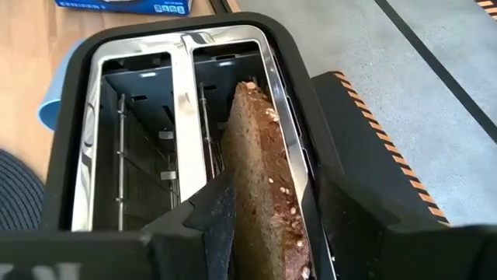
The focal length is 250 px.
Listing them left to right as the camera sees them, which should I name first, the brown toast slice at pixel column 272, row 246 or the light-blue cup at pixel column 47, row 113? the light-blue cup
If the picture were rotated 270 degrees clockwise, would the light-blue cup at pixel column 47, row 113 appear below or above the brown toast slice at pixel column 272, row 246? below
